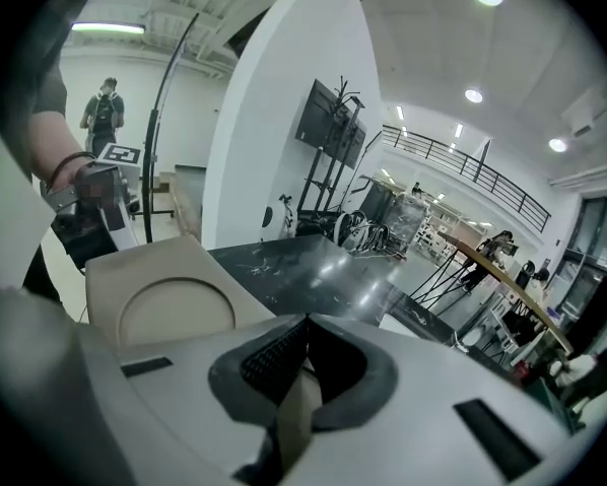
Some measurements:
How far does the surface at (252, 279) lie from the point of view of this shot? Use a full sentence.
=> Looking through the camera, the surface at (252, 279) is about 0.8 ft away.
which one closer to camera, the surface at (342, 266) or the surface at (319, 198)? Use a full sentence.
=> Between the surface at (342, 266) and the surface at (319, 198), the one closer to the camera is the surface at (342, 266).
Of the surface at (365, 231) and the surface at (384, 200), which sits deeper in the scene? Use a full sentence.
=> Between the surface at (365, 231) and the surface at (384, 200), the more distant from the lens is the surface at (384, 200).
